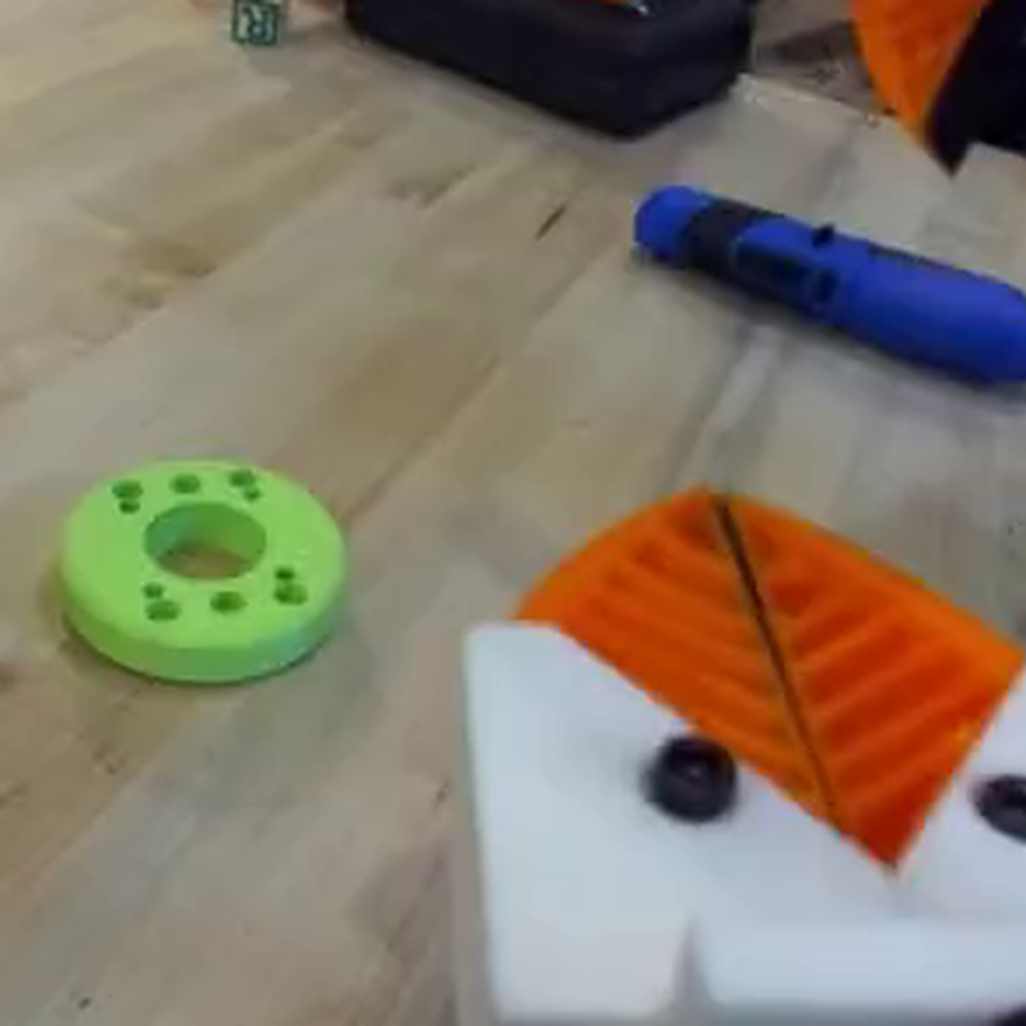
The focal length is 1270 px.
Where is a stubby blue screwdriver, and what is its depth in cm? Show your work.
Location: (852, 278)
Endpoints: (850, 337), (881, 244)
Apparent span = √((881 - 850)² + (337 - 244)²) = 98 px
Physical span ≈ 4.5 cm
Distance = focal length × physical span / apparent span = 1270 × 4.5 / 98 = 58.3 cm
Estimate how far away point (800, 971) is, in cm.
8.4
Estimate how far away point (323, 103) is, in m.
0.76
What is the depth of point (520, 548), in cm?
44.9
